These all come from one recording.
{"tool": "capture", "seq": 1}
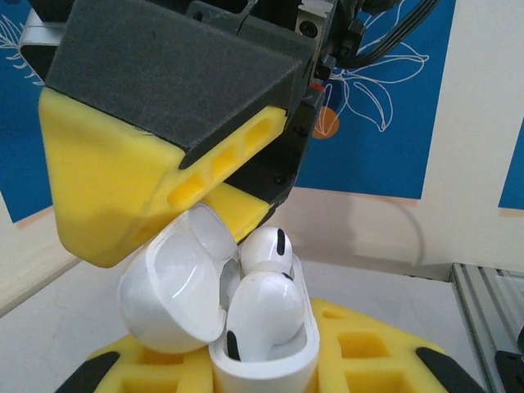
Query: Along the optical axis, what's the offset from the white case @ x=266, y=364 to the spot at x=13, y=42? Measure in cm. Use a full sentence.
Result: The range offset of the spot at x=13, y=42 beyond the white case @ x=266, y=364 is 46.8 centimetres.
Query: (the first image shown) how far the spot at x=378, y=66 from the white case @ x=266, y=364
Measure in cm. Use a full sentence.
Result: Between the spot at x=378, y=66 and the white case @ x=266, y=364, the distance is 57.4 centimetres.
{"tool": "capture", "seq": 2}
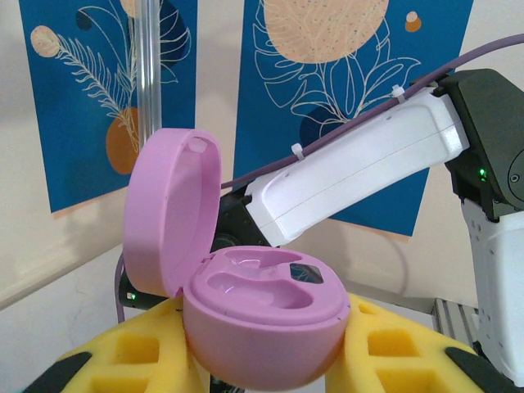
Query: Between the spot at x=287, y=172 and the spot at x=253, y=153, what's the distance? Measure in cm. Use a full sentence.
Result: Going straight from the spot at x=287, y=172 to the spot at x=253, y=153 covers 48.1 centimetres.
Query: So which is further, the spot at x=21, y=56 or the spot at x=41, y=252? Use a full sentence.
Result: For the spot at x=21, y=56 versus the spot at x=41, y=252, the deeper object is the spot at x=41, y=252.
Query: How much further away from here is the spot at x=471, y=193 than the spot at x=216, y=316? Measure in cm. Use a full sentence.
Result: The depth offset of the spot at x=471, y=193 relative to the spot at x=216, y=316 is 22.6 centimetres.
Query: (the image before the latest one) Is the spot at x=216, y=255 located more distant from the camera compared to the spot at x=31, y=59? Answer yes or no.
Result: no
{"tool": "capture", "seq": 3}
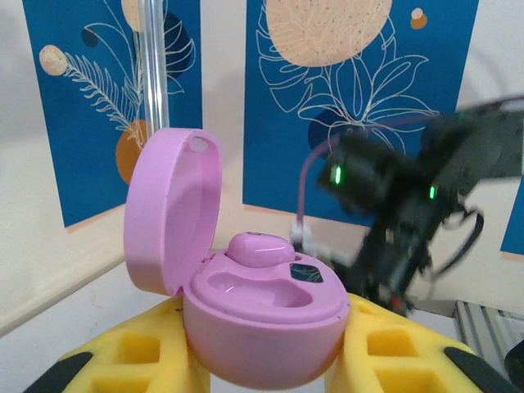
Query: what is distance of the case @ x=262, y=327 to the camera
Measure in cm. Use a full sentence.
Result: The distance between the lens and the case @ x=262, y=327 is 6.6 centimetres.
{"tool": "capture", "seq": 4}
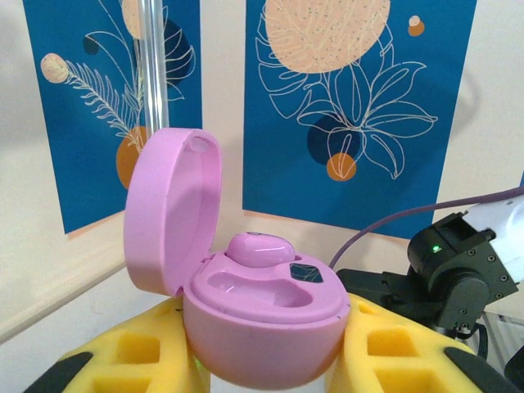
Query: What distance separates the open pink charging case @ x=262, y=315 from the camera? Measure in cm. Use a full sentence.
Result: Along the camera's viewing axis, the open pink charging case @ x=262, y=315 is 6.7 centimetres out.
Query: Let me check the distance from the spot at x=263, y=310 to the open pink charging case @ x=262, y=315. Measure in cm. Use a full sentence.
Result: The distance from the spot at x=263, y=310 to the open pink charging case @ x=262, y=315 is 0.1 centimetres.
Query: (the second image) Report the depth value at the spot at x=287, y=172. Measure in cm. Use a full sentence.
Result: The spot at x=287, y=172 appears at a camera distance of 27.4 centimetres.
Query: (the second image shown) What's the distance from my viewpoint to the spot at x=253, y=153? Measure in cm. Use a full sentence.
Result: Looking through the camera, the spot at x=253, y=153 is about 74.7 centimetres away.
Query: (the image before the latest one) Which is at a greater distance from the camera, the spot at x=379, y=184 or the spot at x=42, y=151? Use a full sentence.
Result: Checking the spot at x=379, y=184 against the spot at x=42, y=151, the farther from the camera turns out to be the spot at x=42, y=151.
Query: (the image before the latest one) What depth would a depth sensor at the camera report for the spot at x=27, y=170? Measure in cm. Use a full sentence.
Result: The spot at x=27, y=170 is at a depth of 54.8 centimetres.
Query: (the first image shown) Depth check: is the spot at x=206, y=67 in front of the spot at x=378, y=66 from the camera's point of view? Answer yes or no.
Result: yes
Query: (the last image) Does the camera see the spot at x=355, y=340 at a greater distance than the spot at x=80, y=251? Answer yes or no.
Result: no
